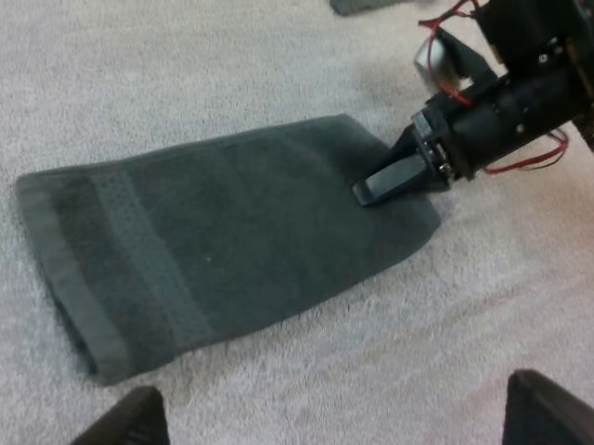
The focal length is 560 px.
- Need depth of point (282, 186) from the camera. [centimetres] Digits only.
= 42.4
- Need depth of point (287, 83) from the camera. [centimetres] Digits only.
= 44.3
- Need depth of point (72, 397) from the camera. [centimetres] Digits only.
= 31.9
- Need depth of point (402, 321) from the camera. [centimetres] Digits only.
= 43.6
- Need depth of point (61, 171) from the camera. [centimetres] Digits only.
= 35.2
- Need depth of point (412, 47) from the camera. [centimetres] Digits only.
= 52.3
